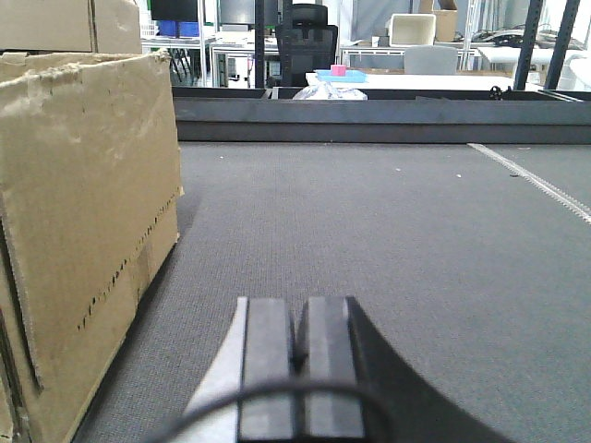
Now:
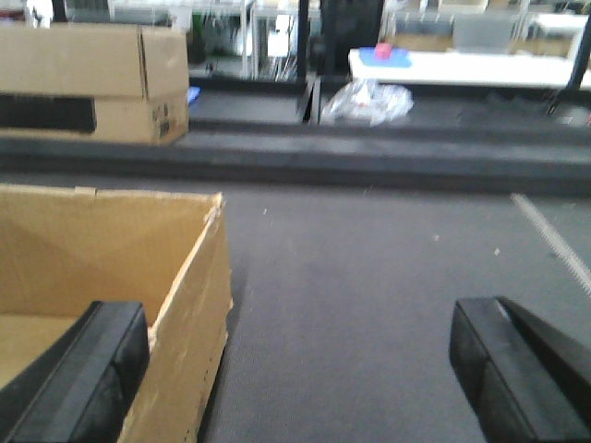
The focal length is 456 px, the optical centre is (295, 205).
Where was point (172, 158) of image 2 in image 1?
hidden
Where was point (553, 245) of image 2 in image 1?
[513, 170]
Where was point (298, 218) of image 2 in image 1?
[257, 161]
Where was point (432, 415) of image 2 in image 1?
[403, 279]
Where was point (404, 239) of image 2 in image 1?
[365, 171]
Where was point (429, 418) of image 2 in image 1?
[400, 281]
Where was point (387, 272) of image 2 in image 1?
[350, 191]
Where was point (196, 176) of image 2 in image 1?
hidden
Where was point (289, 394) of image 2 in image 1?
[247, 272]
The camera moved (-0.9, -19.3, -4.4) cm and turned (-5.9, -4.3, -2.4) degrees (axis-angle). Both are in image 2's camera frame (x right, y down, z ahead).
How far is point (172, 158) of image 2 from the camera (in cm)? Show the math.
Match in image 1: hidden, so can't triangulate
Estimated depth ~ 98.9 cm
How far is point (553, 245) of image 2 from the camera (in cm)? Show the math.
Match in image 1: (513, 170)
Lens distortion: small
Corrected for the turn = (513, 170) rotated by (5.9, 4.3, 2.4) degrees = (562, 130)
Shift in y = 130 - 245 = -115 px
Pixels from centre = 130 - 205 = -75 px
Depth = (focal length * move down - pixels from centre * move ahead) / shift = (456 * (-19.3) - (-75) * (-4.4)) / (-115) = (-8800.8 - 330) / (-115) = -9130.8 / (-115) = 79.4 cm
